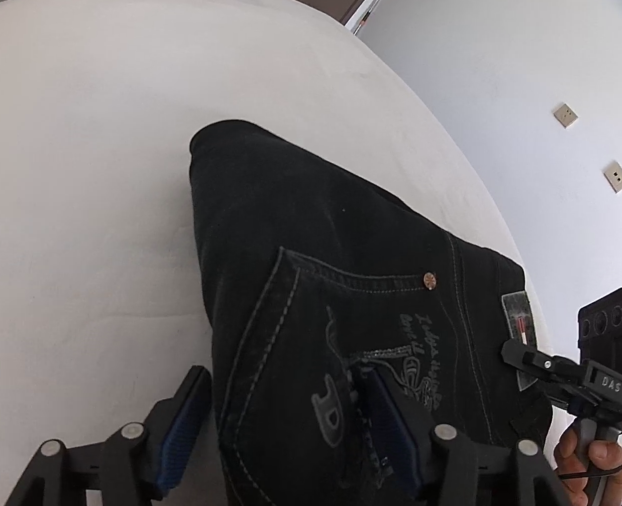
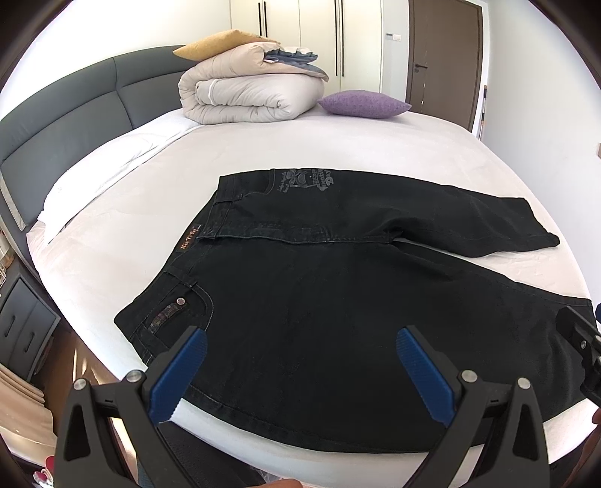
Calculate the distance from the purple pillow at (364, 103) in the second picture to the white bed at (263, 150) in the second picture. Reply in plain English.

Roughly 608 mm.

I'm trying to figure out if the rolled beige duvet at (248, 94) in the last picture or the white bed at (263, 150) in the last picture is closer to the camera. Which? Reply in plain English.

Looks like the white bed.

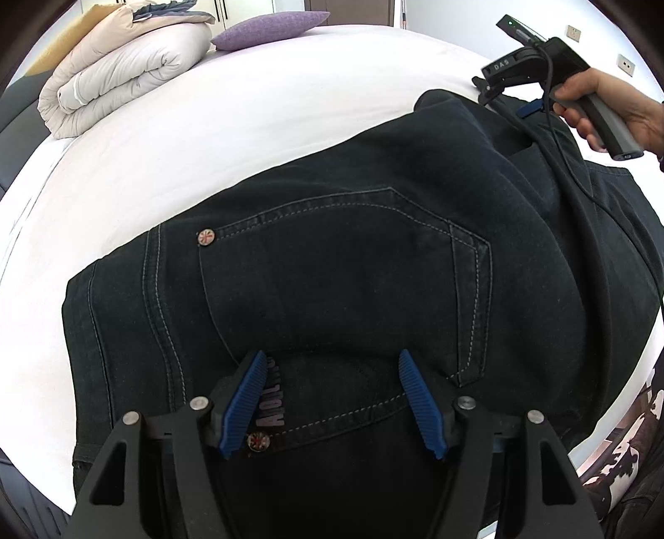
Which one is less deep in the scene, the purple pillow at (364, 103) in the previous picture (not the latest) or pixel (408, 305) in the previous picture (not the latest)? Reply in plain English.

Pixel (408, 305) in the previous picture (not the latest) is in front.

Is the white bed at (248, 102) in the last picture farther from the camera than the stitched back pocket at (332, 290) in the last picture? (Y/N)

Y

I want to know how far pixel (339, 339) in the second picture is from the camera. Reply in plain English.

It's roughly 209 mm from the lens.

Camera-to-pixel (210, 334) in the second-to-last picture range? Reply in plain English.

That's 216 mm.

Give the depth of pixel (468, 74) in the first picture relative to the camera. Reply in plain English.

Pixel (468, 74) in the first picture sits about 1196 mm away.

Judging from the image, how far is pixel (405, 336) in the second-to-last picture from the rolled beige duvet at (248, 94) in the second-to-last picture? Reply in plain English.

Best guess: 1116 mm.

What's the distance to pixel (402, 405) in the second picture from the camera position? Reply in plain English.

The camera is 157 mm from pixel (402, 405) in the second picture.

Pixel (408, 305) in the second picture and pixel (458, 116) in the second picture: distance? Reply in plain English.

Just about 2832 mm.

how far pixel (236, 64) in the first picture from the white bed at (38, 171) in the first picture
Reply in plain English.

~246 mm

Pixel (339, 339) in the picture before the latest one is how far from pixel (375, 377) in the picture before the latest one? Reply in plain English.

Close to 51 mm.

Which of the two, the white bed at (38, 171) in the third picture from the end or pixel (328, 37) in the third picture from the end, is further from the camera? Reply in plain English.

Pixel (328, 37) in the third picture from the end, I'd say.

